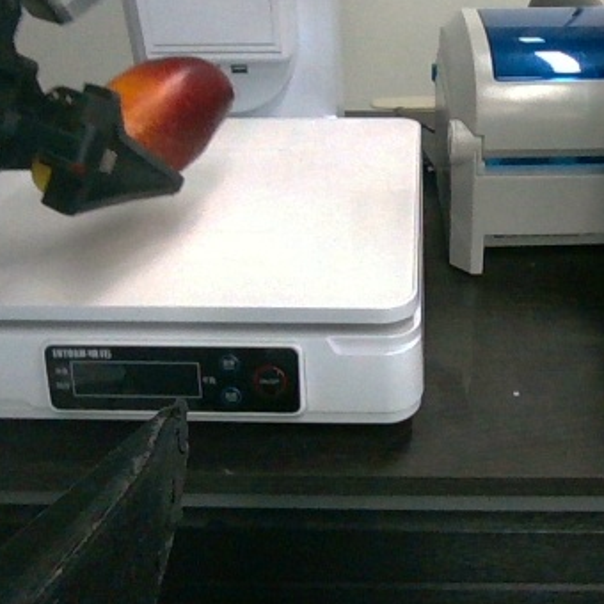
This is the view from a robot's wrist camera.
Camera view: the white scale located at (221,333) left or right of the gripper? Easy: left.
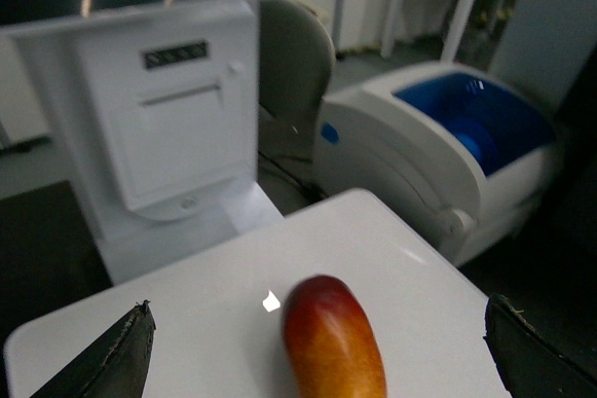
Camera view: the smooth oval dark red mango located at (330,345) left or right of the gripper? Easy: right.
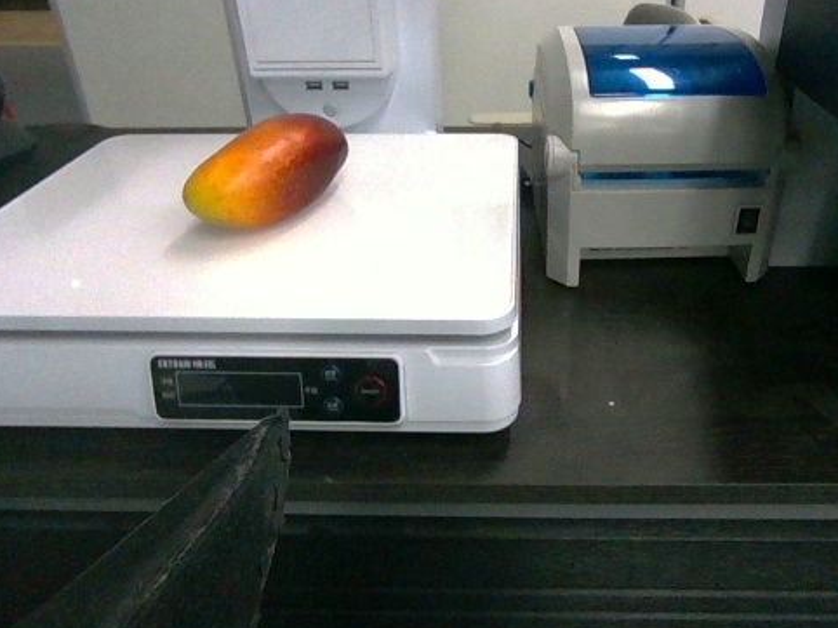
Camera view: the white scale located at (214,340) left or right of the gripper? Easy: left.
